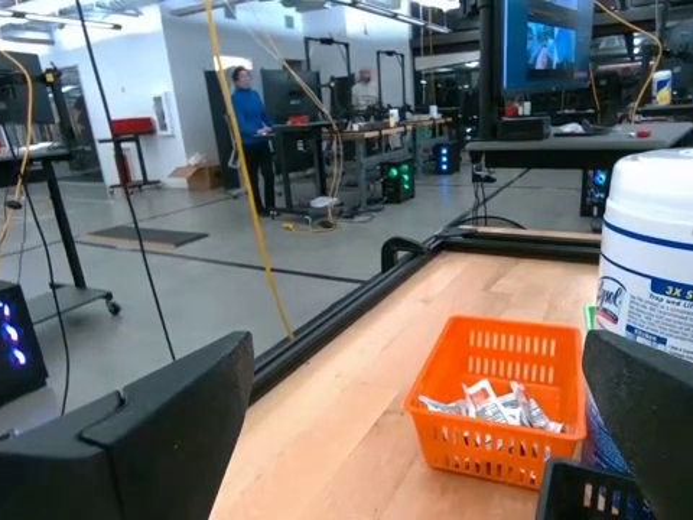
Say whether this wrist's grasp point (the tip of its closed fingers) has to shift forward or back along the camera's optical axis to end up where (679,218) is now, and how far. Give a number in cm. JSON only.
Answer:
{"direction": "forward", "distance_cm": 6.6}

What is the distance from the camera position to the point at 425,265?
721mm

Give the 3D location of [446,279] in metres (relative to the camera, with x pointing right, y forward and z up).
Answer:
(0.144, 0.659, -0.028)

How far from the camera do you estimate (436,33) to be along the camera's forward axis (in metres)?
4.815

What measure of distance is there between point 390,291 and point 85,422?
57.3 cm

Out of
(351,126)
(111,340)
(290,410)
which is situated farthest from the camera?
(351,126)

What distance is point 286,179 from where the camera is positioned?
12.658ft

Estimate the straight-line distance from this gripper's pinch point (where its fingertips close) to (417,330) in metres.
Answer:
0.425

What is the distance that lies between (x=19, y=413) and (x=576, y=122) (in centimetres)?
198.2

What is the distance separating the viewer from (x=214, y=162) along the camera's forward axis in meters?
5.331

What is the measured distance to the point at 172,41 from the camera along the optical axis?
191.62 inches

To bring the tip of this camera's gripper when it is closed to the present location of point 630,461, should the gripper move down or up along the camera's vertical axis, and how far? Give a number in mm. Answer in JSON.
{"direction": "down", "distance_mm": 19}

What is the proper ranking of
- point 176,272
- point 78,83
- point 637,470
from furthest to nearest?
point 78,83 → point 176,272 → point 637,470

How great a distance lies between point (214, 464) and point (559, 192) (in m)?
4.052

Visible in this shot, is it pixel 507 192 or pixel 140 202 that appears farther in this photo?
pixel 140 202

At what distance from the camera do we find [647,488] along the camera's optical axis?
8.2 centimetres

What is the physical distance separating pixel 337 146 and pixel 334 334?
3412mm

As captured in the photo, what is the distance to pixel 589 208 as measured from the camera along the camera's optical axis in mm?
3129

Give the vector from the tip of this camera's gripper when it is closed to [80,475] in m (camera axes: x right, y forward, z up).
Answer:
(-0.048, -0.053, -0.005)

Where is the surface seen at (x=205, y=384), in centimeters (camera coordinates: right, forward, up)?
(-2.5, 8.5, -2.2)

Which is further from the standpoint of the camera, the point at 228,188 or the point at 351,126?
the point at 228,188

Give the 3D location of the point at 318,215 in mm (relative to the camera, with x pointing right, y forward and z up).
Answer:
(-211, 3658, 341)

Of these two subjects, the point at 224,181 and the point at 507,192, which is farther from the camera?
the point at 224,181

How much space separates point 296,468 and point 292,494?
2.5 centimetres

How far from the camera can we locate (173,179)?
5203 mm

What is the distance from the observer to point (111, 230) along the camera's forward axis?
387.7 centimetres

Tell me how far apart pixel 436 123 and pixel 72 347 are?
11.491 feet
